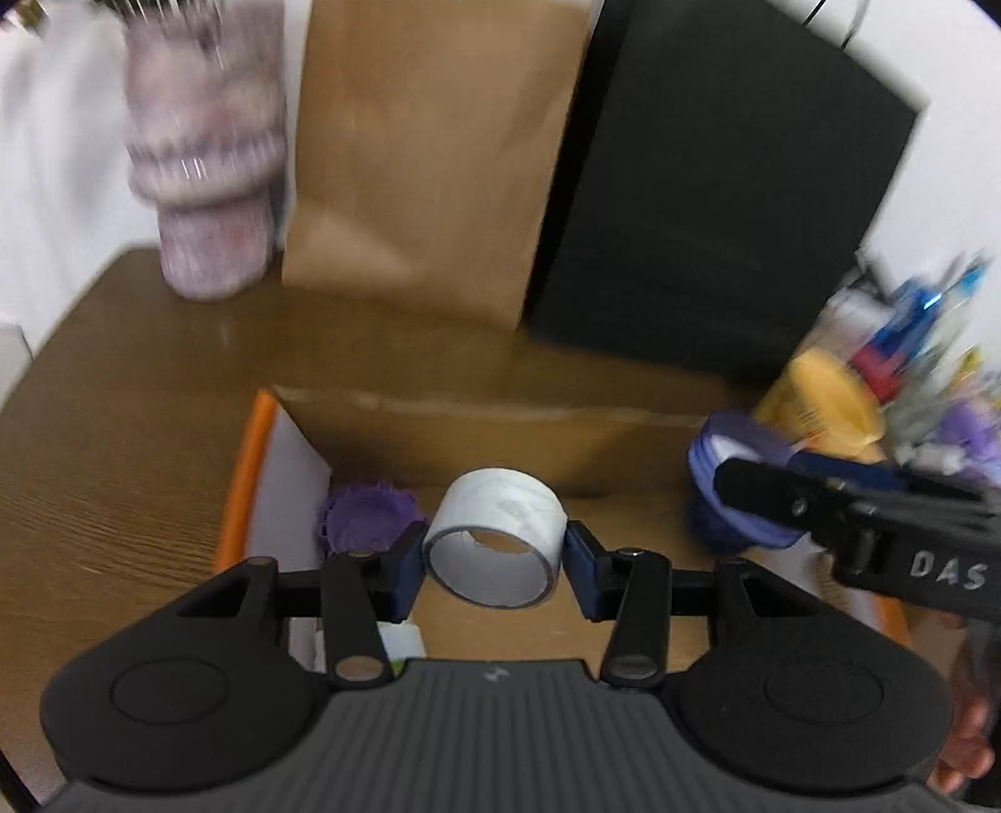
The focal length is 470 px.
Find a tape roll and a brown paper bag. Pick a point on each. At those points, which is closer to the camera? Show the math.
Tape roll: at (498, 501), depth ≈ 13.4 cm
Brown paper bag: at (432, 108), depth ≈ 26.9 cm
Depths: 13.4 < 26.9
Answer: tape roll
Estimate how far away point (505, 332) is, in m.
0.37
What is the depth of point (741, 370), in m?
0.39
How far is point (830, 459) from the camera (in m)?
0.17
